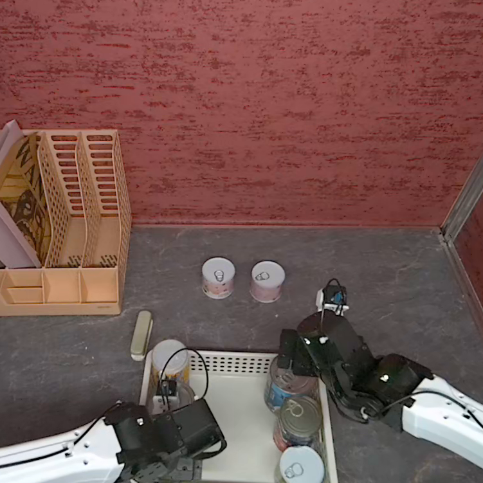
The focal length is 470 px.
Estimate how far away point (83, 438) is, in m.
0.52
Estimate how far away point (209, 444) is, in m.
0.63
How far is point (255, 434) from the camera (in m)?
0.89
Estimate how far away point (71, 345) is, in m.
1.01
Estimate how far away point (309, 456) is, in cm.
80.5
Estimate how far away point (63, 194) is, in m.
1.17
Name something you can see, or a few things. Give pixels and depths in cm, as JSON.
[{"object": "dark navy red can", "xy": [300, 422], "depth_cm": 80.1}, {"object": "yellow black patterned magazine", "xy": [21, 184], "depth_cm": 101.5}, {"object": "peach plastic desk organizer", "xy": [42, 220], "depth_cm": 108.0}]
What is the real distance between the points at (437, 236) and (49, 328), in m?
1.01
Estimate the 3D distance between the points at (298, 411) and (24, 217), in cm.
69.1
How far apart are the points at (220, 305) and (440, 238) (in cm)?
64.0
